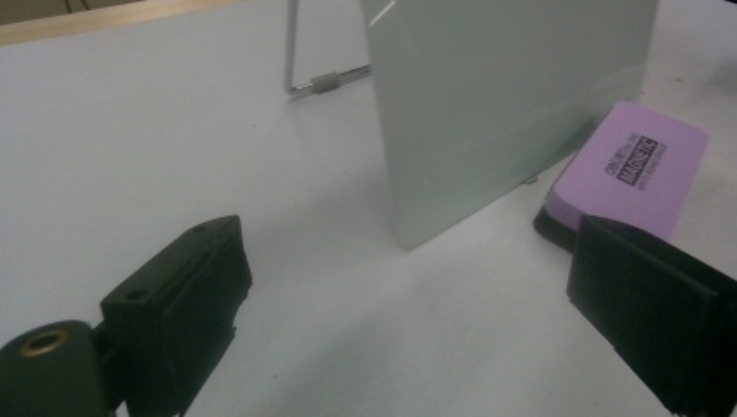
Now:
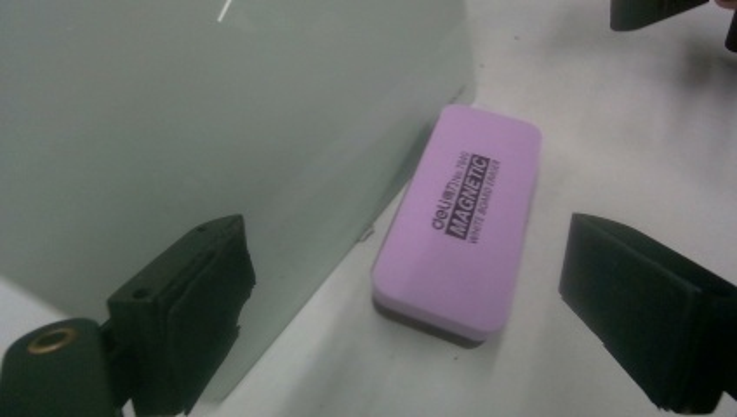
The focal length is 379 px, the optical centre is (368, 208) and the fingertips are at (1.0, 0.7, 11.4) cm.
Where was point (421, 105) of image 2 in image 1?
[589, 105]
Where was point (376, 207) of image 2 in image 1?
[541, 165]
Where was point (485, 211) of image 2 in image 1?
[652, 173]
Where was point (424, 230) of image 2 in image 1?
[598, 172]
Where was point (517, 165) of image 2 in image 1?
[682, 152]
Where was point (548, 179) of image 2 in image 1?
[701, 185]
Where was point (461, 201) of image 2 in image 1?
[631, 162]
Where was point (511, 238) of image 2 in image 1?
[675, 196]
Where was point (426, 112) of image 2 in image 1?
[594, 109]
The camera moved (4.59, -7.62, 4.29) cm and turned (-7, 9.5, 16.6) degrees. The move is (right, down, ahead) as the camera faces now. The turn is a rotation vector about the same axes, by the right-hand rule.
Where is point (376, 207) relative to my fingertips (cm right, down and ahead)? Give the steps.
In image 1: (541, 165)
Lens distortion: small
Without the rotation = (541, 165) rotated by (7, -9.5, -16.6) degrees = (449, 84)
Shift in y = 84 - 207 = -123 px
Pixels from centre = 84 - 208 = -124 px
Depth = (focal length * move down - pixels from centre * move ahead) / shift = (379 * (-7.62) - (-124) * 4.29) / (-123) = (-2887.98 - (-531.96)) / (-123) = -2356.02 / (-123) = 19.2 cm
Right of the camera = (x - centre x) * depth / focal length = (376 - 368) * 19.2 / 379 = 0.4 cm
Down from the camera = (y - centre y) * depth / focal length = (207 - 208) * 19.2 / 379 = -0.1 cm
Offset = (right, down, depth) - fingertips = (0.4, -0.1, 19.2) - (1.0, 0.7, 11.4) = (-0.6, -0.8, 7.8) cm
Would the fingertips close on that exact spot? no
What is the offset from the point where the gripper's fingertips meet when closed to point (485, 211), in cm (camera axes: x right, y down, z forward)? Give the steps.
In image 1: (652, 173)
Lens distortion: small
Without the rotation = (652, 173) rotated by (7, -9.5, -16.6) degrees = (545, 66)
Shift in y = 66 - 211 = -145 px
Pixels from centre = 66 - 208 = -142 px
Depth = (focal length * move down - pixels from centre * move ahead) / shift = (379 * (-7.62) - (-142) * 4.29) / (-145) = (-2887.98 - (-609.18)) / (-145) = -2278.8 / (-145) = 15.7 cm
Right of the camera = (x - centre x) * depth / focal length = (485 - 368) * 15.7 / 379 = 4.8 cm
Down from the camera = (y - centre y) * depth / focal length = (211 - 208) * 15.7 / 379 = 0.1 cm
Offset = (right, down, depth) - fingertips = (4.8, 0.1, 15.7) - (1.0, 0.7, 11.4) = (3.8, -0.6, 4.3) cm
Would the fingertips close on that exact spot? no
